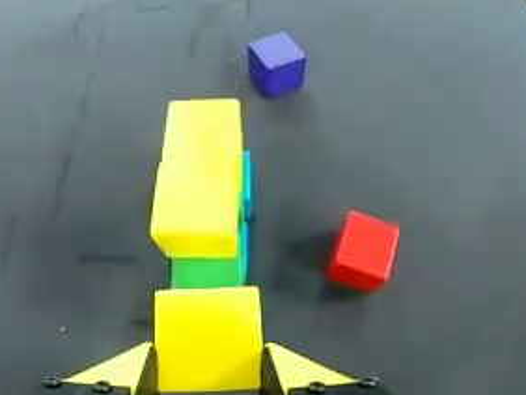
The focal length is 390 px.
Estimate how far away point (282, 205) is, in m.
0.239
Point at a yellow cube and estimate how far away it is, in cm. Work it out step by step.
Pixel: (207, 338)
Edge pixels: (155, 342), (261, 338)
Apparent span = sqrt((261 - 155)^2 + (342 - 338)^2) = 106 px
True span ≈ 2.9 cm
Depth = focal length * true span / apparent span = 390 * 2.9 / 106 = 10.7 cm
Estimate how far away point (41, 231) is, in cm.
25.0
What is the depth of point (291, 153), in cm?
25.3
